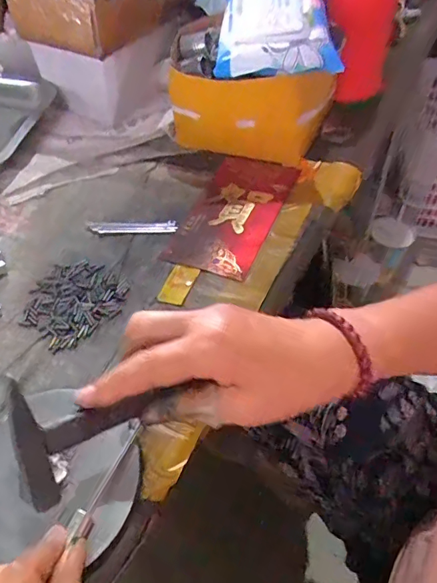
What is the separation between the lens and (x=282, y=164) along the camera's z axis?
510mm

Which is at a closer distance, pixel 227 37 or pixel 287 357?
pixel 287 357

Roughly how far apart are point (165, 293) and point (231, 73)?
0.680 ft

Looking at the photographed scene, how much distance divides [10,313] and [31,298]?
0.075ft

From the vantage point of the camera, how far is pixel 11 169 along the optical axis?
548 millimetres

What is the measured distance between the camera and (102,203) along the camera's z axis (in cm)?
51.0

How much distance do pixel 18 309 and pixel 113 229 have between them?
0.118 meters

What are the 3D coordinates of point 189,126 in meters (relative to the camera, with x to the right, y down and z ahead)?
(-0.033, -0.188, 0.529)

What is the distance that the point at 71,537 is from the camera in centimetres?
27.6

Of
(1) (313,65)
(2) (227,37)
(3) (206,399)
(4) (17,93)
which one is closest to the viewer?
(3) (206,399)

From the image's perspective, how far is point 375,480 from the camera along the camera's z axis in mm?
449

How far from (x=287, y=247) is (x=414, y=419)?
20.7 cm

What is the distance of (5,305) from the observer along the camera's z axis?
420 millimetres

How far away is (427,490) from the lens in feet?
1.414

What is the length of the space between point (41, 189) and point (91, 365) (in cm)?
24.4

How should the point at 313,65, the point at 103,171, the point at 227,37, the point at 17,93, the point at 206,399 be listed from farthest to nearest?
the point at 17,93, the point at 103,171, the point at 227,37, the point at 313,65, the point at 206,399

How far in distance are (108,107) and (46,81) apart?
0.339 ft

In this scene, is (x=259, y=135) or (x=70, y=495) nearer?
(x=70, y=495)

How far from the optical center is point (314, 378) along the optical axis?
0.283 m

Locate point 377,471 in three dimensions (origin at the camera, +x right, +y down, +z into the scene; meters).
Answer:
(0.151, 0.171, 0.446)

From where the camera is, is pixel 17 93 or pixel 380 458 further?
pixel 17 93

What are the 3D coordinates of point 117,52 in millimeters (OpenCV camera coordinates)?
(-120, -284, 549)

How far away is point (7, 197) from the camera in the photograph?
20.20 inches
